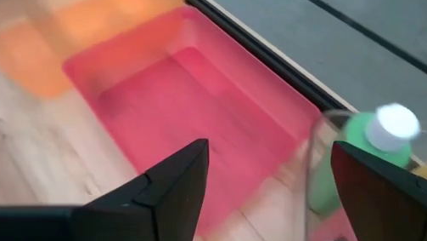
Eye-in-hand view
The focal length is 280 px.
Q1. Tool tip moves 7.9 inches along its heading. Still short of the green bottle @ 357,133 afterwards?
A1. No

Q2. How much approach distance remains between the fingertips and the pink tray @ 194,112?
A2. 249 millimetres

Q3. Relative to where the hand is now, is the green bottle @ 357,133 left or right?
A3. Right

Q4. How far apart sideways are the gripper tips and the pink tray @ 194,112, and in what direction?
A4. Left 80 millimetres

